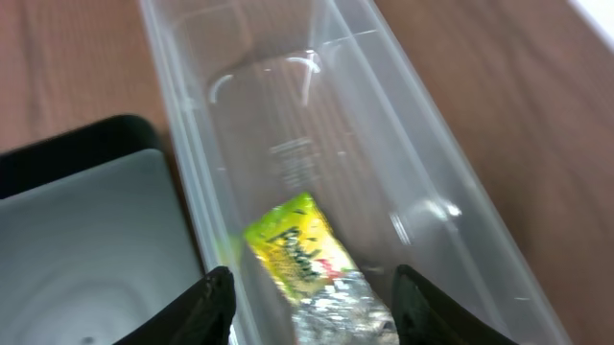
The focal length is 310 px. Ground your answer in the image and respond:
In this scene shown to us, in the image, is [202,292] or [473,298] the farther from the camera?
[473,298]

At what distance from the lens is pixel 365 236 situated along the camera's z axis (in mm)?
240

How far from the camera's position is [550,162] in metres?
0.272

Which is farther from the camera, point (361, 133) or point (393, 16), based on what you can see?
point (393, 16)

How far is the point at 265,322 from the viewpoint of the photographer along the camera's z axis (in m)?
0.215

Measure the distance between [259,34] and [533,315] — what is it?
30.8 cm

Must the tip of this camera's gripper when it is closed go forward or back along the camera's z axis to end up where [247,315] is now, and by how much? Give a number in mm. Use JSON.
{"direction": "forward", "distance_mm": 115}

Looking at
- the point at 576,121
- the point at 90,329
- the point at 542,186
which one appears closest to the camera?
the point at 90,329

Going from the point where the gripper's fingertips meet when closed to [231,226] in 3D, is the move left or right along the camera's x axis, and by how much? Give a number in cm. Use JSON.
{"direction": "left", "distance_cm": 5.8}

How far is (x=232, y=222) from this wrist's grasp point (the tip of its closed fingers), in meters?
0.153

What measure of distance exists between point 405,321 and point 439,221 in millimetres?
192

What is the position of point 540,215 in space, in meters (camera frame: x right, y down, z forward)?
(0.191, 0.035, 0.255)

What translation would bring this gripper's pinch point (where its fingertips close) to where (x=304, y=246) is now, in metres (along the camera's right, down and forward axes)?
(-0.003, 0.019, 0.127)

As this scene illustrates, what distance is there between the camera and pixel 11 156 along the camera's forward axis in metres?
0.208

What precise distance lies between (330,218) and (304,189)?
31mm

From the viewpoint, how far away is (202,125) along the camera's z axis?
0.260 metres

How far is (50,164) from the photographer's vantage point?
22.6 centimetres

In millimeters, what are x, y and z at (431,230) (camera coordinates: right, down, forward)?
(96, 45, 245)

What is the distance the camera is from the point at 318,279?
217mm

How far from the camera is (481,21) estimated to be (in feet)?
1.060

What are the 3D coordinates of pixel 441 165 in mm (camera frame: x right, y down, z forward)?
(105, -6, 246)

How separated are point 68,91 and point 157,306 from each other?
0.202 m

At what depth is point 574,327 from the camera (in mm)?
227

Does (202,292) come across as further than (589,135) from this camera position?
No

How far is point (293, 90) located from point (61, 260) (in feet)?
0.724

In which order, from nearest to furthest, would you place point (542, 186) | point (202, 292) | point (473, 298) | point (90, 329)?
point (202, 292) → point (90, 329) → point (473, 298) → point (542, 186)

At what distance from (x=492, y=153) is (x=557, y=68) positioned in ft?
0.421
